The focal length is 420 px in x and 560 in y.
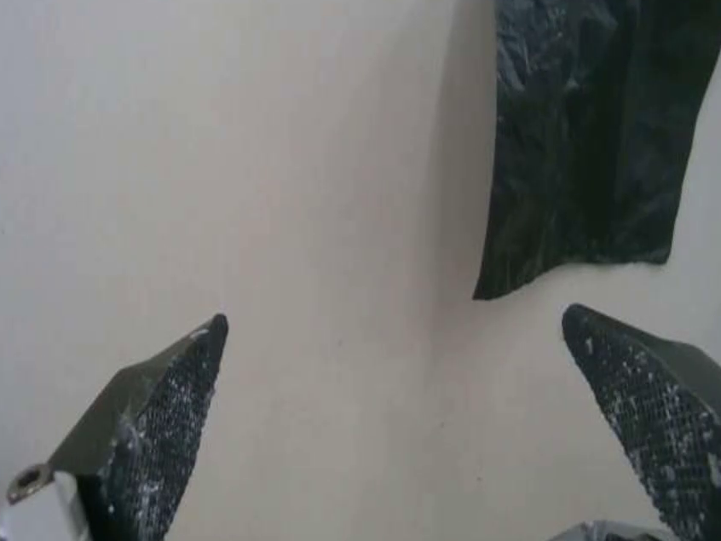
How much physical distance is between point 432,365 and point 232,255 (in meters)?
0.264

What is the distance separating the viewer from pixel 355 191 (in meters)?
0.459

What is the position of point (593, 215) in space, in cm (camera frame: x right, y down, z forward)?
(26.8, -4.7, 47.3)

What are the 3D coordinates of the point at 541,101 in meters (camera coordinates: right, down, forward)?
(0.168, -0.117, 0.385)

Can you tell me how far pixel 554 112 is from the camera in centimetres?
40.5

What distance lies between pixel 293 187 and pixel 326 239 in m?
0.058

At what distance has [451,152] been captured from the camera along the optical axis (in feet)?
1.479

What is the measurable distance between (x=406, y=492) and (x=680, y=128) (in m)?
0.469

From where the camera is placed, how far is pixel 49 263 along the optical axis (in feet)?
1.508

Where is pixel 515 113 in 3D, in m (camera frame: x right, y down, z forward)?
(0.136, -0.103, 0.364)

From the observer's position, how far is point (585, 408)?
554 mm

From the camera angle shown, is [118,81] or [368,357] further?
[368,357]

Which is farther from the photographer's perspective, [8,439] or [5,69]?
[8,439]

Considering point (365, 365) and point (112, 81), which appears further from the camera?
point (365, 365)

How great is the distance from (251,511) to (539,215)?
1.537 feet

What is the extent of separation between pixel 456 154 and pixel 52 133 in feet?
1.364

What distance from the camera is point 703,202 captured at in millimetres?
484

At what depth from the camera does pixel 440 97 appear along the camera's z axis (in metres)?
0.434

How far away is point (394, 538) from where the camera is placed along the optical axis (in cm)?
59.5

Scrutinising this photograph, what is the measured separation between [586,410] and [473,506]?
186 mm

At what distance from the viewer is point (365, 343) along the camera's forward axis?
51.2 cm
